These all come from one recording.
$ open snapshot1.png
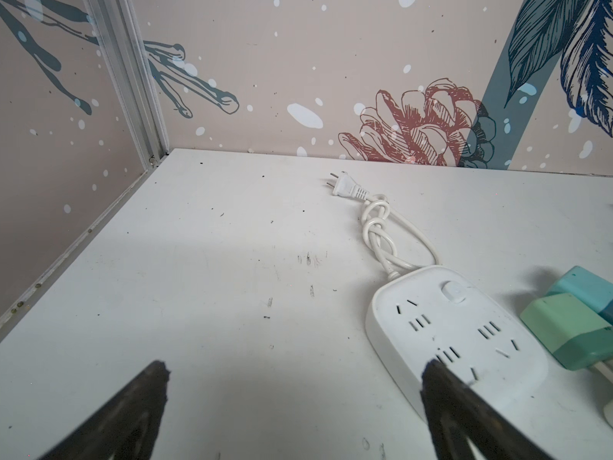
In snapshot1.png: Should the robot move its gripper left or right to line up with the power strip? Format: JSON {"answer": "right"}
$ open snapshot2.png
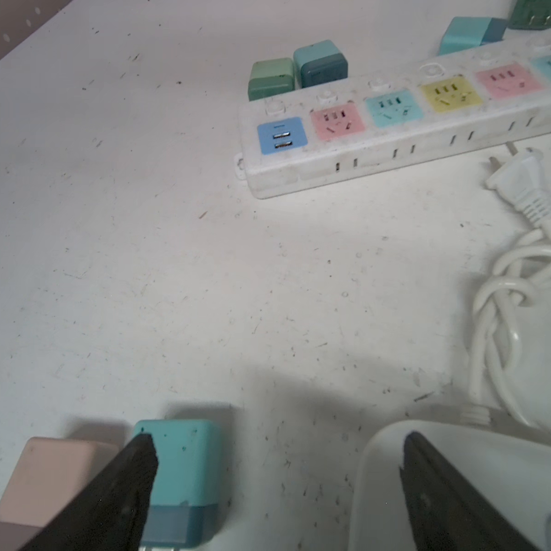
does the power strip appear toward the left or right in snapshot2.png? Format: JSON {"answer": "right"}
